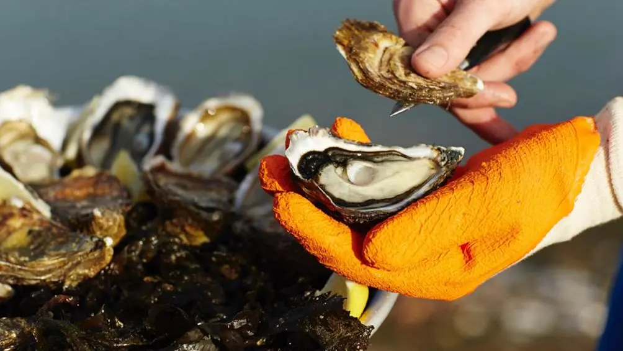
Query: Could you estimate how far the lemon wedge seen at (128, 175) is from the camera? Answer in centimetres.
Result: 61.2
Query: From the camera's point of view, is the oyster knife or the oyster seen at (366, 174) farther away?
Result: oyster knife
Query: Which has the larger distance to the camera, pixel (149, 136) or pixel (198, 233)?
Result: pixel (149, 136)
